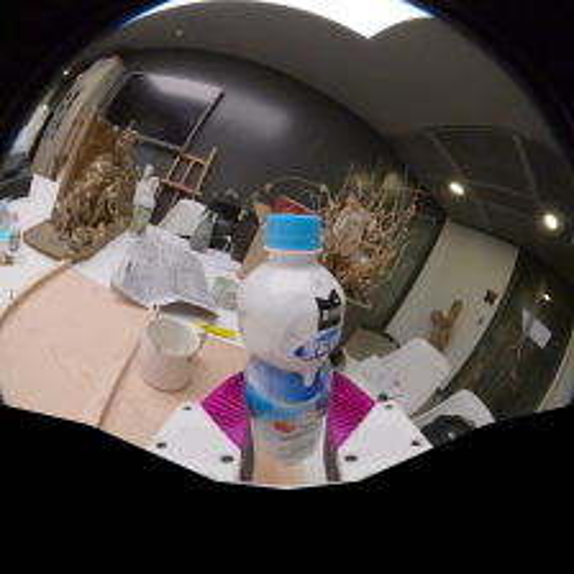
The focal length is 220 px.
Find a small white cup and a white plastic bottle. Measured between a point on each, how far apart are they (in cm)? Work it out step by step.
Small white cup: at (167, 347), depth ≈ 32.6 cm
White plastic bottle: at (290, 308), depth ≈ 8.9 cm
Offset in the image plane ≈ 22.3 cm
Depth offset = 32.6 - 8.9 = 23.7 cm
Distance = sqrt(offset in the image plane^2 + depth offset^2) = sqrt(22.3^2 + 23.7^2) = 32.5 cm
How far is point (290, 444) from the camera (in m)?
0.121
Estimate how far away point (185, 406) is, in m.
0.090
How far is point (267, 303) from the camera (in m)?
0.091
